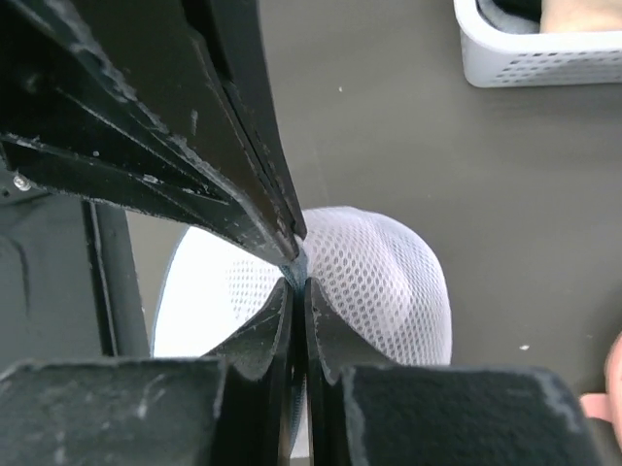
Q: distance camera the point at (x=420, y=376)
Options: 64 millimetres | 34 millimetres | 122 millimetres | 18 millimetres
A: 34 millimetres
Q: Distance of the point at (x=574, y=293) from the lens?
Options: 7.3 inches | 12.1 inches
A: 12.1 inches
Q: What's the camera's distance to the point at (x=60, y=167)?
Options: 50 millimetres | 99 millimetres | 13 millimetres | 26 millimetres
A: 99 millimetres
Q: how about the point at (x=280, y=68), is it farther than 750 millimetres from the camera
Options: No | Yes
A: No
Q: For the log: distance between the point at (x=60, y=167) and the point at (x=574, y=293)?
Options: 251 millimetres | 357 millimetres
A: 357 millimetres
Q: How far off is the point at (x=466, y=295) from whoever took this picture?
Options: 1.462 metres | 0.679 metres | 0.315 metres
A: 0.315 metres
